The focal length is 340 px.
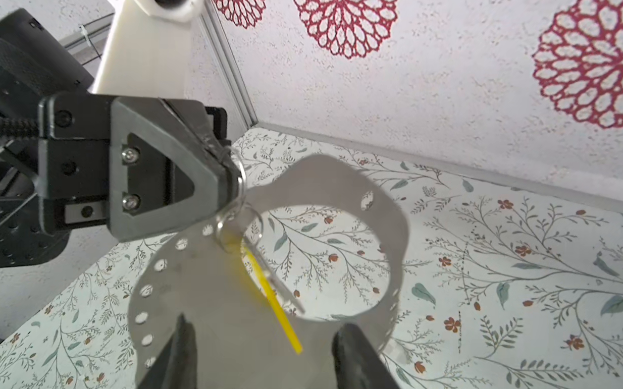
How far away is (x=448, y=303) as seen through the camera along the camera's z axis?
45.0 cm

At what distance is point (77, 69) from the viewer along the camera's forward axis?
20.3 centimetres

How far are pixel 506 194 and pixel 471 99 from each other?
142 mm

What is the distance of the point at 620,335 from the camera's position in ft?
1.277

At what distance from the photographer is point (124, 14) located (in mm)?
149

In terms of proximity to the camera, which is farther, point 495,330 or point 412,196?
point 412,196

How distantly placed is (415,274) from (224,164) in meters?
0.414

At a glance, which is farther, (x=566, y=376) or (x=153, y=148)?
(x=566, y=376)

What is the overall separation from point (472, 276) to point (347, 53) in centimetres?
40.1

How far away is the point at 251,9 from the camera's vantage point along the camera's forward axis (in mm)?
695

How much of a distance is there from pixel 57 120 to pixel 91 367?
0.512 m

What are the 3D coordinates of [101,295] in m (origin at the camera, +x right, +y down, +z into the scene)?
(-0.392, 0.174, 0.608)

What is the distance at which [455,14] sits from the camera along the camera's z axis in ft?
1.565

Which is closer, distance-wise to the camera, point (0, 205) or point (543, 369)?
point (0, 205)

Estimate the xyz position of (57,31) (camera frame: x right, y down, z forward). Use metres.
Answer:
(-0.489, -0.293, 0.564)

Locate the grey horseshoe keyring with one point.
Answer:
[312,358]

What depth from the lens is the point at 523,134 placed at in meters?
0.539

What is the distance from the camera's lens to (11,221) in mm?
213
